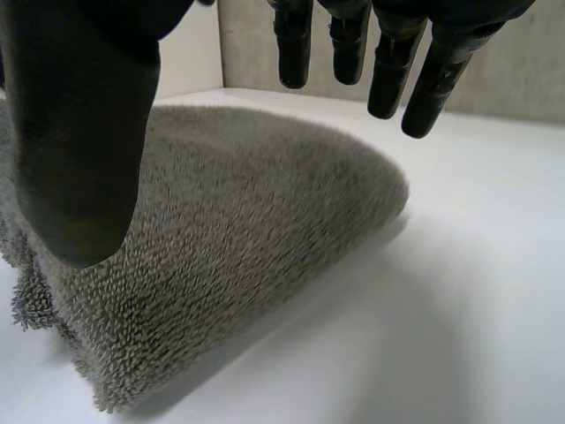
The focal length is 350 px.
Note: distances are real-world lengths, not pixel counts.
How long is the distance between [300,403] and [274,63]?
0.80 meters

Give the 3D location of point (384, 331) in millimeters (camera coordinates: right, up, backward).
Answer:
(60, -70, -198)

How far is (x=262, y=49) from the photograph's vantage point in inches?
32.86

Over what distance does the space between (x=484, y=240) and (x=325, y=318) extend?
0.504 feet

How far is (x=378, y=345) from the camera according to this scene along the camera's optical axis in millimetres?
190

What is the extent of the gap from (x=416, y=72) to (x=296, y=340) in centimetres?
61.1

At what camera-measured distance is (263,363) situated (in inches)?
7.13

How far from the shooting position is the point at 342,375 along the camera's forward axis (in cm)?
17.5

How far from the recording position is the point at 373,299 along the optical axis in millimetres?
220

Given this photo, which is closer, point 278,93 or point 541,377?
point 541,377

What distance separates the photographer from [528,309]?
21.0 centimetres

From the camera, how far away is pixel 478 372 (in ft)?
0.57

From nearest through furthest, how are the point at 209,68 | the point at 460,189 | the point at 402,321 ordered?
the point at 402,321 → the point at 460,189 → the point at 209,68

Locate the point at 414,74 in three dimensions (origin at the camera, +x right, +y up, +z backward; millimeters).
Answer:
(253, 252, -649)

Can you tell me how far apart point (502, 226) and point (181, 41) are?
0.78 m

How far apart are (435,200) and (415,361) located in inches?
7.41

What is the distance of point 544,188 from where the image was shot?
0.36 m

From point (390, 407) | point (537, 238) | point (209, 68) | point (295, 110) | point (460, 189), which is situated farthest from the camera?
point (209, 68)

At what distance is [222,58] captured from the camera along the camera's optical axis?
92.0 centimetres

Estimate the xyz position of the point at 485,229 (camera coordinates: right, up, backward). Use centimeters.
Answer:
(16.9, -1.7, -28.4)

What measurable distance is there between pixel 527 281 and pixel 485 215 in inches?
3.32

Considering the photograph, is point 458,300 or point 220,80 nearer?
point 458,300

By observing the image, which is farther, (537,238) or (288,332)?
(537,238)
